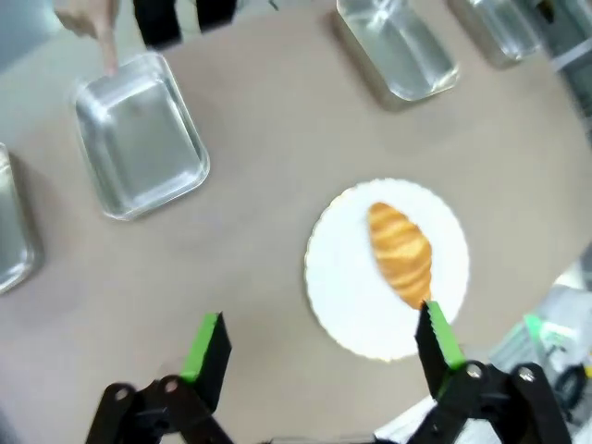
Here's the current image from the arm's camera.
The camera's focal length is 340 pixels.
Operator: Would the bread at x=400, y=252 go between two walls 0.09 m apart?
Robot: Yes
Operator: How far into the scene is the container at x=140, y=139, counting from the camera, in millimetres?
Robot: It's about 380 mm away.
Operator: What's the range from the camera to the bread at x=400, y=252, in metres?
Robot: The depth is 0.371 m.
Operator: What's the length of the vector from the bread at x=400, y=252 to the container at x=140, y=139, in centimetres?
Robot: About 34.4 cm apart.
